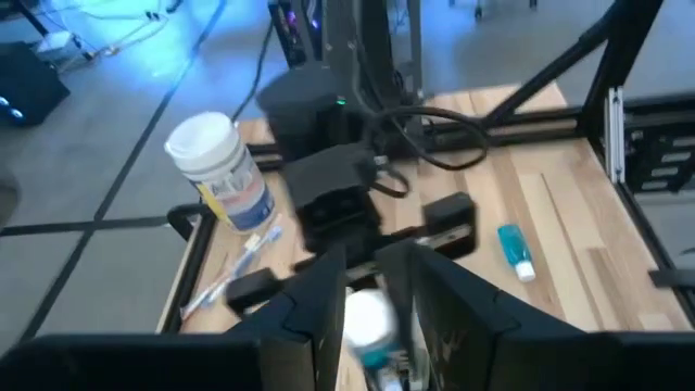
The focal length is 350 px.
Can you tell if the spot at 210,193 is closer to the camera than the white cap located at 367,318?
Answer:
No.
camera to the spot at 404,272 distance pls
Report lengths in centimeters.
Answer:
22.5cm or so.
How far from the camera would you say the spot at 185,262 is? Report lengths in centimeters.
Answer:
Estimated at 63.8cm.
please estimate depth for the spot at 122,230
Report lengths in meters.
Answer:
The spot at 122,230 sits about 2.004m away.
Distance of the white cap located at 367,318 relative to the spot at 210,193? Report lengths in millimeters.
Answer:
Around 434mm.
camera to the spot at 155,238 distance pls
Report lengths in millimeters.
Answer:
Somewhere near 1919mm.
